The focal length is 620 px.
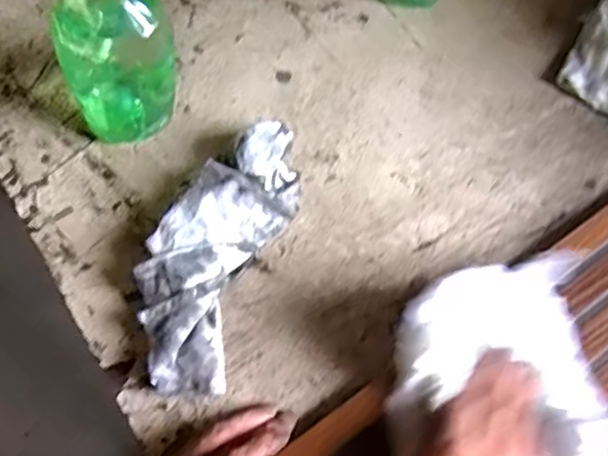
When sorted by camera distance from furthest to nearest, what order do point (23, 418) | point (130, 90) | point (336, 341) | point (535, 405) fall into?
point (23, 418) > point (130, 90) > point (336, 341) > point (535, 405)

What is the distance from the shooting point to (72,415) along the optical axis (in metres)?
1.269

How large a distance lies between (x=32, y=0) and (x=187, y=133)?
250 millimetres

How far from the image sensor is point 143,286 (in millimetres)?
513

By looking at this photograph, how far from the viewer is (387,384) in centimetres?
48.1

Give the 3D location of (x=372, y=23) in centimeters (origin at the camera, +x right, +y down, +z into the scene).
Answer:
(7.2, -21.3, 65.1)

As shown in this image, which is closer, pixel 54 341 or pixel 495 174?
pixel 495 174

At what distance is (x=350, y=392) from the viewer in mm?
497

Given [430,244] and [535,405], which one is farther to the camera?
[430,244]

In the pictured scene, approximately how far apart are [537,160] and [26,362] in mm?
1107

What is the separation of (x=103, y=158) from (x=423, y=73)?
32.4cm

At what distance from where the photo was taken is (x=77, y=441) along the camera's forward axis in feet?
4.172

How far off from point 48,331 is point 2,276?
16.0 centimetres

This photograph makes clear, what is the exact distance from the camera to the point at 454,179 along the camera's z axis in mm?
579

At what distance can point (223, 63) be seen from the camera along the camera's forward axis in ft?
2.088

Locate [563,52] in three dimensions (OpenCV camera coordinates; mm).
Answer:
(259, -175, 627)

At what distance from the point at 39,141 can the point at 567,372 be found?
20.11 inches

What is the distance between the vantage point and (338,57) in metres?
0.636

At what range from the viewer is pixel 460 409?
0.449 meters

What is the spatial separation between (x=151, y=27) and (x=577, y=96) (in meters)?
0.406

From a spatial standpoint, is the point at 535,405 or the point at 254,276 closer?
the point at 535,405

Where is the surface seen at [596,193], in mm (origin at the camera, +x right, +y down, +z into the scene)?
(267, -31, 572)

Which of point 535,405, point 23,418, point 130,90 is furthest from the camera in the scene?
point 23,418
